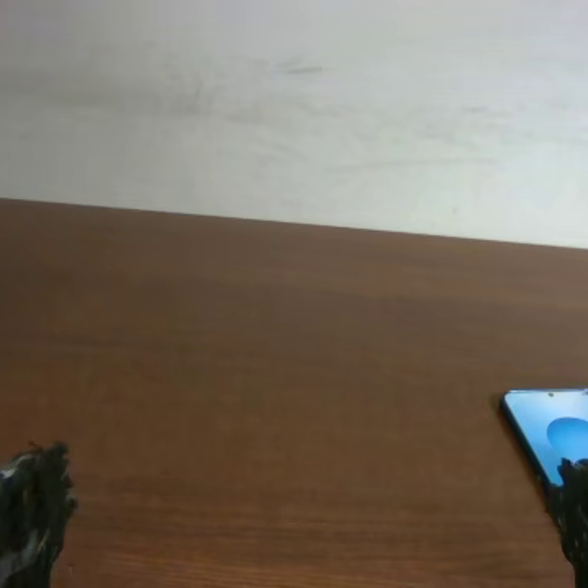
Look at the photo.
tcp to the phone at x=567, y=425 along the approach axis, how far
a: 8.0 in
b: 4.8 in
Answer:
a
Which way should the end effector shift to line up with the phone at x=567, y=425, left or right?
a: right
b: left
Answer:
a
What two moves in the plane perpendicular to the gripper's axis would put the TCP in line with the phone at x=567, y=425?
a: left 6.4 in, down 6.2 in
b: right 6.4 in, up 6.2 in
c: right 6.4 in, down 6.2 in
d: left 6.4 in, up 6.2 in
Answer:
c
